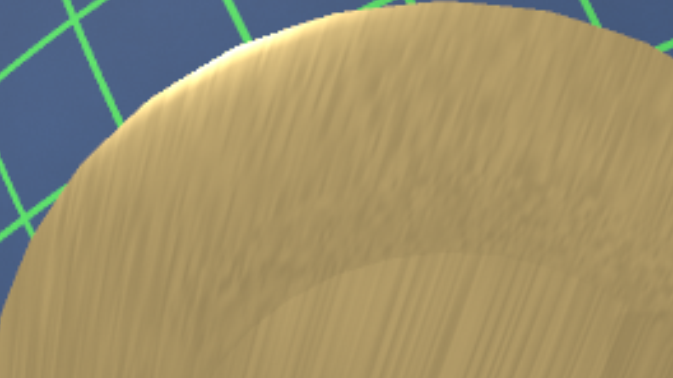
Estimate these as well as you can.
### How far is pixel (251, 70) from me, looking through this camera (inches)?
4.4 inches

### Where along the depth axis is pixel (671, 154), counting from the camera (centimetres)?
10.6 centimetres

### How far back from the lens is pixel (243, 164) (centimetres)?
11.6 centimetres

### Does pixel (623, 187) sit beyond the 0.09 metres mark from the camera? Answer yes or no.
yes

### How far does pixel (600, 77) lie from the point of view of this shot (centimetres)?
10.6 centimetres

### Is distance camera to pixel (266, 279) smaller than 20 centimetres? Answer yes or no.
yes

